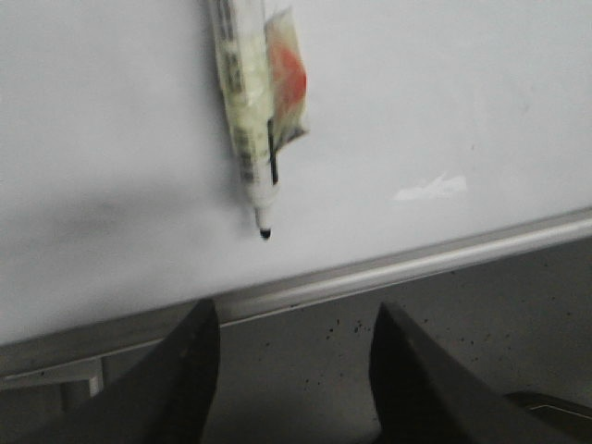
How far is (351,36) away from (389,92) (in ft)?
0.094

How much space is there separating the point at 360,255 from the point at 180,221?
9.0cm

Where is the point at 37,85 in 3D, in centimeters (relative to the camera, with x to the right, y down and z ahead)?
(-8.4, -3.8, 14.9)

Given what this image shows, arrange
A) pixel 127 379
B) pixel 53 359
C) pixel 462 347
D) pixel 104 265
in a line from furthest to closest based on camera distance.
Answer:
pixel 462 347 > pixel 53 359 > pixel 104 265 > pixel 127 379

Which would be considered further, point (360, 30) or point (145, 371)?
point (360, 30)

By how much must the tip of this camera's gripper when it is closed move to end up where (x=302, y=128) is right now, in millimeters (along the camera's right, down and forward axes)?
(3, -62, 56)

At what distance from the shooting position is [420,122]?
185 millimetres

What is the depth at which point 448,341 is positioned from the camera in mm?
1045

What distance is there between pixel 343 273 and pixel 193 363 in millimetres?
152

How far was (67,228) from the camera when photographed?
7.38 inches

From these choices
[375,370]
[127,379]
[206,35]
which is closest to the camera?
[127,379]

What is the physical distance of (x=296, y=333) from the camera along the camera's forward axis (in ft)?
3.514

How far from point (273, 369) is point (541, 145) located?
37.51 inches

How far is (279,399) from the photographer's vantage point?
1.030 m

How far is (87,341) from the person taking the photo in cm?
22.7

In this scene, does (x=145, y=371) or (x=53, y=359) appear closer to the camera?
(x=145, y=371)

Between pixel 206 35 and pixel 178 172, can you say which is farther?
pixel 178 172

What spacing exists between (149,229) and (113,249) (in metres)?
0.019

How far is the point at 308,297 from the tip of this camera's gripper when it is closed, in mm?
121

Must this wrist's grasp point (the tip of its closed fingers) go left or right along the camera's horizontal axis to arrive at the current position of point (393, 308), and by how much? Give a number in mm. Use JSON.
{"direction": "right", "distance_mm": 23}

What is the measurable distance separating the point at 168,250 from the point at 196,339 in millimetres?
120

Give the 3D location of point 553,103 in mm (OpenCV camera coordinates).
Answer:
(106, -41, 190)

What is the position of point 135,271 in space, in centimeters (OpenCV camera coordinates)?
(-7.4, 3.1, 20.9)

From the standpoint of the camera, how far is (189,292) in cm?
22.4

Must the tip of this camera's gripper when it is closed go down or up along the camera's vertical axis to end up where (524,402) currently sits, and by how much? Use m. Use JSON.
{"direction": "down", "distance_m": 0.372}

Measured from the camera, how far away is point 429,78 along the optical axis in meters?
0.173

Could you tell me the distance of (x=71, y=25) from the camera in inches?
5.49
